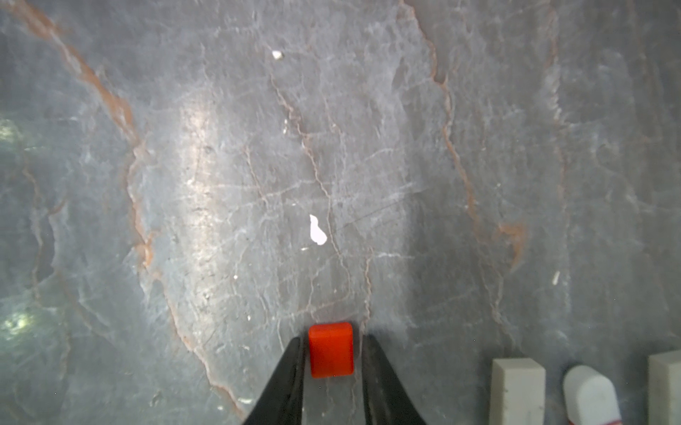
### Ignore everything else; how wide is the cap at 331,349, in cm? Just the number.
1.7

